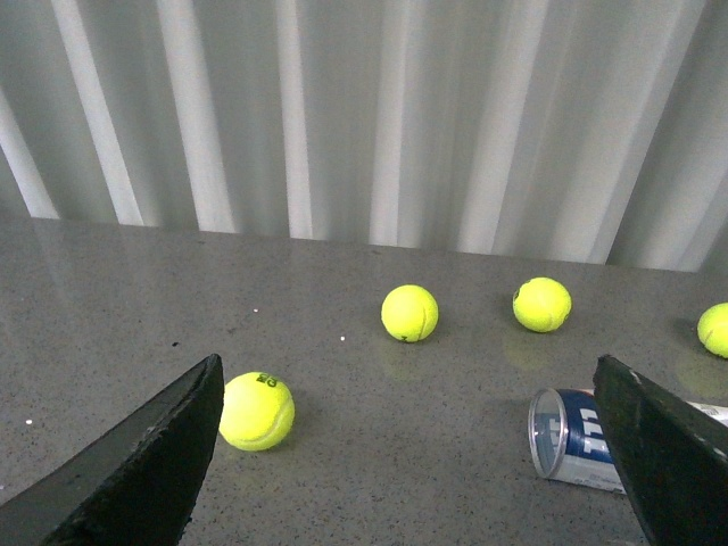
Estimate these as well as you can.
A vertical line sweeps across the photo from left to right. Which does it reach last, the can at (x=570, y=452) or the tennis ball at (x=258, y=410)?

the can

Scanning this image left to right, as in English, would you reach the can at (x=570, y=452) before or after the centre?

after

